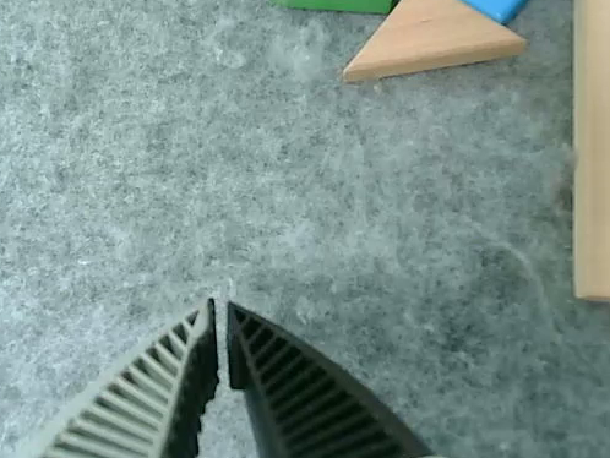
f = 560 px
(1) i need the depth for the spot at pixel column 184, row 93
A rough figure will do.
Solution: 10 cm
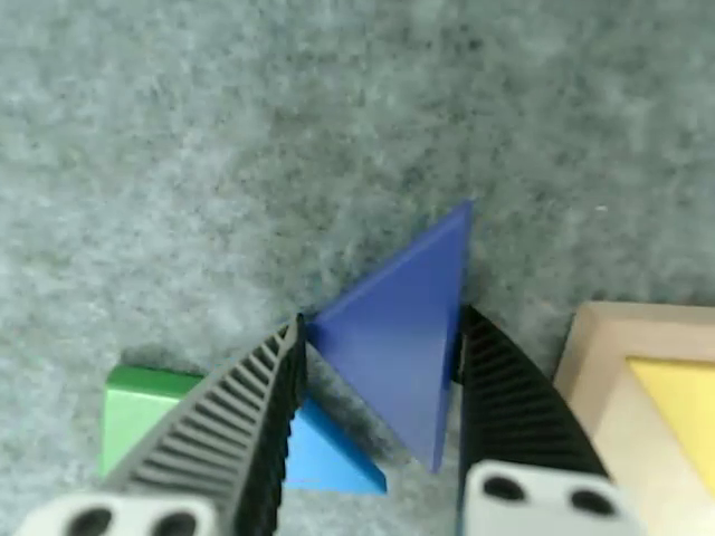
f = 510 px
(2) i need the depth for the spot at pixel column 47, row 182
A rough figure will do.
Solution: 10 cm
